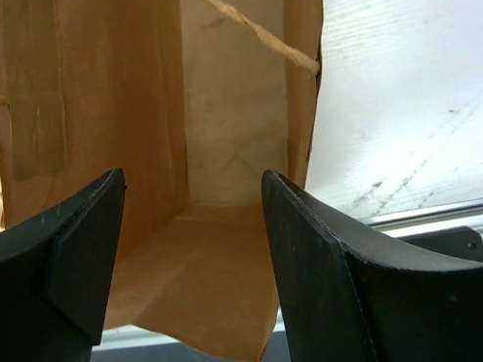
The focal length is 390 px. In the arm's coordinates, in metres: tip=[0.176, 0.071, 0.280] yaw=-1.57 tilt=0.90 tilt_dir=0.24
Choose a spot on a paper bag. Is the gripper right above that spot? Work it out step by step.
Paper bag: at (71, 40)
Going straight down, the gripper lands at: (266, 148)
Error right in the image ≈ -0.100 m
Error up in the image ≈ 0.075 m
Image right, in the arm's axes = (cos(yaw), sin(yaw)) = (cos(-1.57), sin(-1.57)) = (0.001, -1.000)
Image up, in the arm's axes = (-sin(yaw), cos(yaw)) = (1.000, 0.001)
Move = error right × image right + error up × image up = -0.100 × (0.001, -1.000) + 0.075 × (1.000, 0.001) = (0.075, 0.100) m
Goal = tip + move = (0.176, 0.071) + (0.075, 0.100) = (0.251, 0.171) m
Length of the move = √(0.075² + 0.100²) = 0.125 m
Lined up (within 0.02 m)? 0.125 ≥ 0.02, so no
